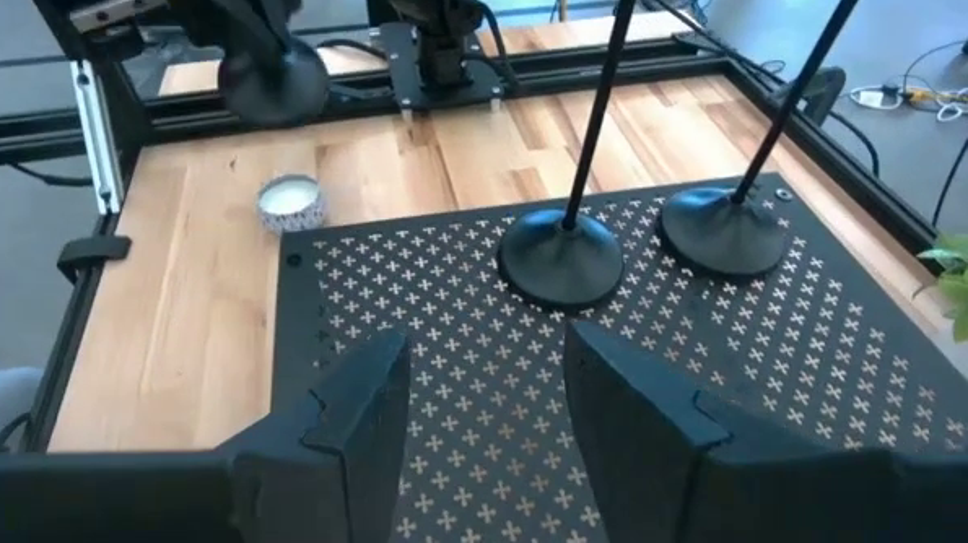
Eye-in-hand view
[request] How far forward until the jaws are level with the small white candle seen at <288, 204>?
[reply] 15 in
[request] On which side, left or right, of the fingers is the small white candle seen at <288, 204>?
[reply] left
